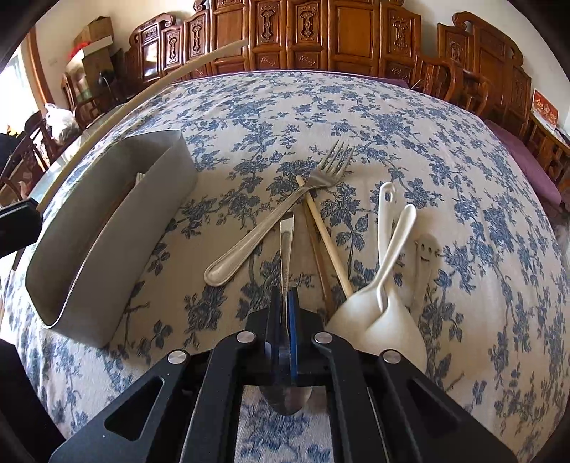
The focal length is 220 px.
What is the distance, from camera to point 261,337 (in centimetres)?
8.2

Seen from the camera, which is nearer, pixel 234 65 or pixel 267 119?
pixel 267 119

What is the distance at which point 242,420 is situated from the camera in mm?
93

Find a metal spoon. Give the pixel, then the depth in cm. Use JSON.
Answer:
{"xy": [285, 242], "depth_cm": 15.6}

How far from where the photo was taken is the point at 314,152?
0.732 feet

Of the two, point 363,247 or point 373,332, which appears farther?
point 363,247

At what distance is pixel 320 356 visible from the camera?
0.073 metres

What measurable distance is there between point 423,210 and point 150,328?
242 millimetres

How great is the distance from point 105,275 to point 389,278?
0.189 meters

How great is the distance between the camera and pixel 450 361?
0.318 feet

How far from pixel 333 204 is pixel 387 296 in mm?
90

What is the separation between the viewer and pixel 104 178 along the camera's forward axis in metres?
0.188

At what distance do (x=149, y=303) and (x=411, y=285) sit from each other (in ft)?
0.621

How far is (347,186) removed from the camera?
18.9 centimetres

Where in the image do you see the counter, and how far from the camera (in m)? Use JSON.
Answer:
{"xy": [356, 118], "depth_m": 0.275}

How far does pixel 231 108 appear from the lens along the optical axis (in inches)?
12.60

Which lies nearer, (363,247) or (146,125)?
(363,247)

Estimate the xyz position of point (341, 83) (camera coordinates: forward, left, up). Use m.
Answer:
(0.391, -0.130, 0.355)

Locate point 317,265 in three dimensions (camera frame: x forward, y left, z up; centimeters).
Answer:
(14.7, -2.3, -1.7)
